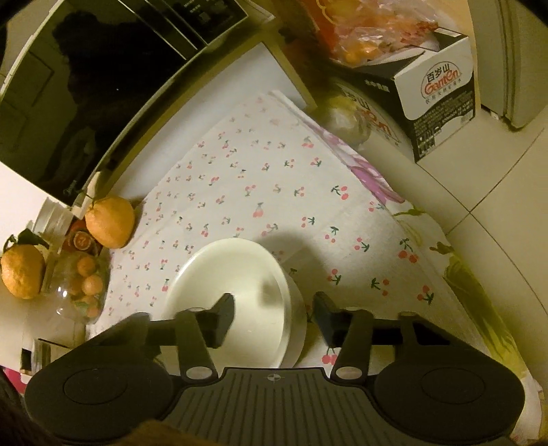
Depth estimate for the spot at 171,79, please. Answer in cm.
roughly 29.3 centimeters

Is the orange citrus fruit at 110,223 in front of the dark microwave at 86,86, as seen from the camera? (yes/no)
no

Estimate how far from the lens the spot at 441,274 is. Answer in cm.
roughly 13.9 centimeters

From this vantage point, how far off is the spot at 134,193? Answer in cm.
roughly 44.1 centimeters

For this image, is the spot at 405,286 less than 23 centimeters away from the camera? (yes/no)
yes

The spot at 284,245 — depth? Answer in cm.
roughly 21.8 centimeters

Using depth, how far is the spot at 134,193 from the orange citrus fruit at 110,223? Answer in cm.
roughly 10.2 centimeters

Guess how far the spot at 129,189 is from the lens. Answer in cm.
roughly 43.3 centimeters

